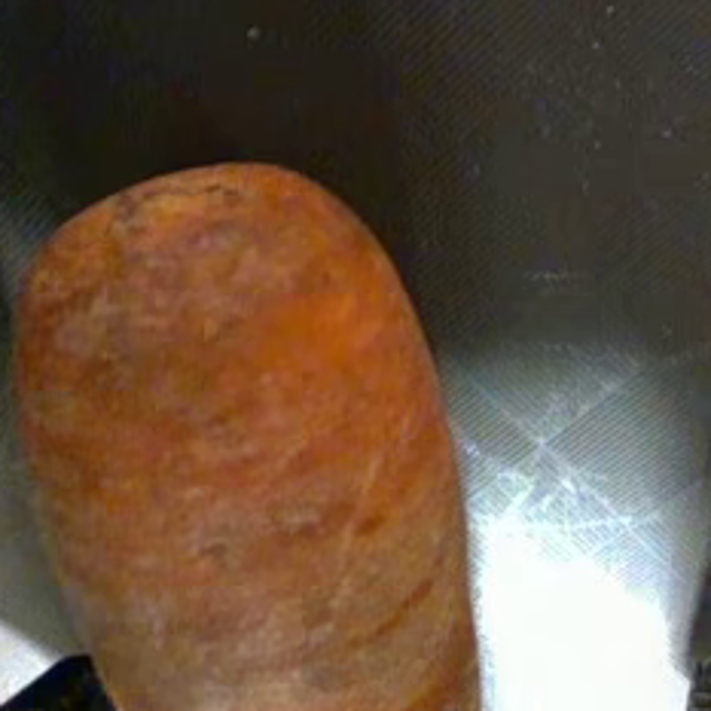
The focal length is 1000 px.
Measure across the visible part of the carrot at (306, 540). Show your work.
Actual span: about 2.9 cm
Endpoints: (72, 598), (463, 502)
Span in the image = sqrt((463 - 72)^2 + (598 - 502)^2) = 403 px
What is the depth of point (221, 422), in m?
0.06
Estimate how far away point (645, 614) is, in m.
0.10
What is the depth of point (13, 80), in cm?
7.4
